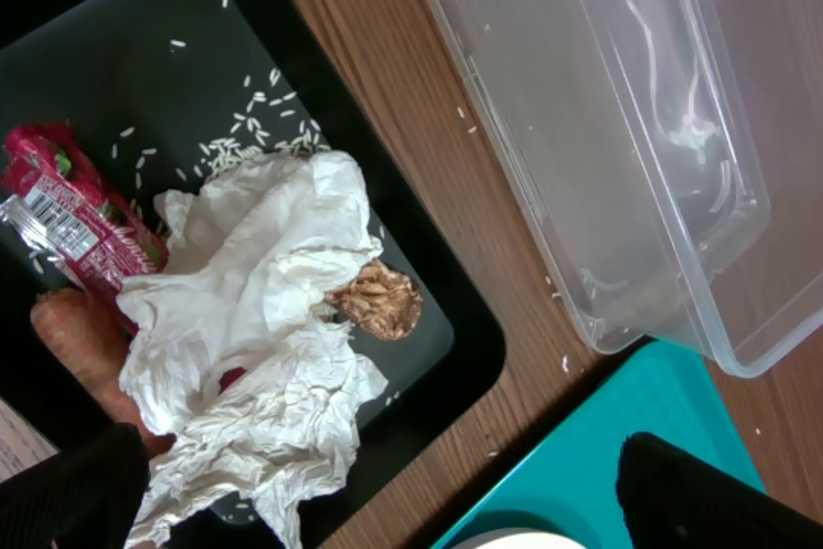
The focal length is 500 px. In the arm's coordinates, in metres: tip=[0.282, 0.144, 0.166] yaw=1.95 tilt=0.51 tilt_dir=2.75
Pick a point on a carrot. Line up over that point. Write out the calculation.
Carrot: at (72, 321)
Where the gripper would land: (270, 321)
Error right in the image ≈ -0.081 m
Error up in the image ≈ 0.003 m
Image right, in the arm's axes = (cos(yaw), sin(yaw)) = (cos(1.95), sin(1.95)) = (-0.370, 0.929)
Image up, in the arm's axes = (-sin(yaw), cos(yaw)) = (-0.929, -0.370)
Move = error right × image right + error up × image up = -0.081 × (-0.370, 0.929) + 0.003 × (-0.929, -0.370) = (0.027, -0.076) m
New position = tip + move = (0.282, 0.144) + (0.027, -0.076) = (0.309, 0.068) m
Distance to move = √(0.027² + (-0.076)²) = 0.081 m
Lined up to begin with (within 0.02 m)? 0.081 ≥ 0.02, so no
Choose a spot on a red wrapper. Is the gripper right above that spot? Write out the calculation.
Red wrapper: at (110, 250)
Where the gripper would land: (270, 321)
Error right in the image ≈ -0.062 m
Error up in the image ≈ 0.032 m
Image right, in the arm's axes = (cos(yaw), sin(yaw)) = (cos(1.95), sin(1.95)) = (-0.370, 0.929)
Image up, in the arm's axes = (-sin(yaw), cos(yaw)) = (-0.929, -0.370)
Move = error right × image right + error up × image up = -0.062 × (-0.370, 0.929) + 0.032 × (-0.929, -0.370) = (-0.007, -0.069) m
New position = tip + move = (0.282, 0.144) + (-0.007, -0.069) = (0.275, 0.075) m
Distance to move = √((-0.007)² + (-0.069)²) = 0.069 m
Lined up (within 0.02 m)? 0.069 ≥ 0.02, so no
